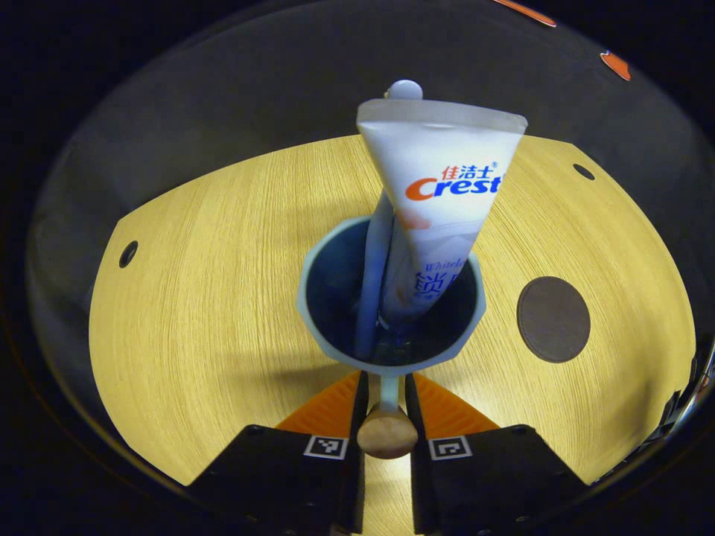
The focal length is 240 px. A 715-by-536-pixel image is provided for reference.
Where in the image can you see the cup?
[322,327]

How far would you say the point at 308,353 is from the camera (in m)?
0.20

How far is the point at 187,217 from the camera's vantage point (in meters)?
0.32

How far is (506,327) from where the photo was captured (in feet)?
0.61

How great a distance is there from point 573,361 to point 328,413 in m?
0.25

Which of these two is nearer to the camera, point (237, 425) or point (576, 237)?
point (237, 425)

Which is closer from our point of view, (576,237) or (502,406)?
(502,406)

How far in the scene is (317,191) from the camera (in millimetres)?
301

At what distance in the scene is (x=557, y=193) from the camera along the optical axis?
0.850 ft

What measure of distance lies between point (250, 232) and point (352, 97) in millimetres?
294

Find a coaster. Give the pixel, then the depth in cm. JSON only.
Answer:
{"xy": [553, 319], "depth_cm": 18.0}

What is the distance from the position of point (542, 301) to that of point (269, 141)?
49.6 centimetres

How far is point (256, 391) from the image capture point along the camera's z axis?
0.19 metres

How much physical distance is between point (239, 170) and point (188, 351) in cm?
33.9

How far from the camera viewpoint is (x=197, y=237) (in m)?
0.29

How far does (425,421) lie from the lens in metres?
0.08

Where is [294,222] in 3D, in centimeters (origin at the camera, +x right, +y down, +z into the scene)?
(-7.8, -6.4, 28.0)

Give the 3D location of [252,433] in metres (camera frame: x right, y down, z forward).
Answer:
(-0.044, 0.073, 0.065)

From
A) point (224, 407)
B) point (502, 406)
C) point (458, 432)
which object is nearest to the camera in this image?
point (458, 432)
